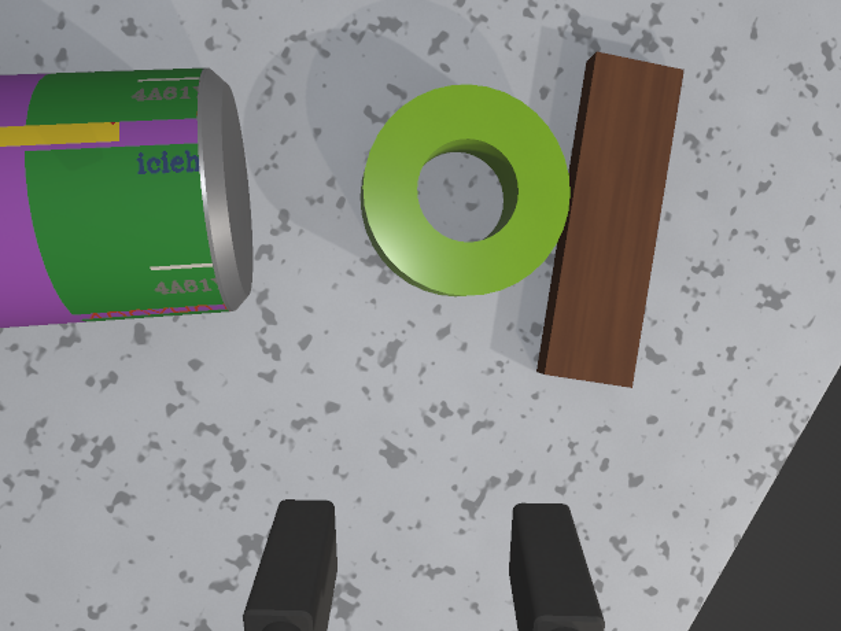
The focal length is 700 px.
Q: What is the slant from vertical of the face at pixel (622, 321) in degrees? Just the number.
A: 90
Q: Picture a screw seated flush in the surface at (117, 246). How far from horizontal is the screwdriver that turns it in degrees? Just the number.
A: 60
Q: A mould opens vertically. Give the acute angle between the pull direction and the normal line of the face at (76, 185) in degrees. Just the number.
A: 2
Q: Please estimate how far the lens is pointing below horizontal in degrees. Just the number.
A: 82
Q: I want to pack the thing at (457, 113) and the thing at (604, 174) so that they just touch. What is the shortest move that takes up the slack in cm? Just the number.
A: 0.4
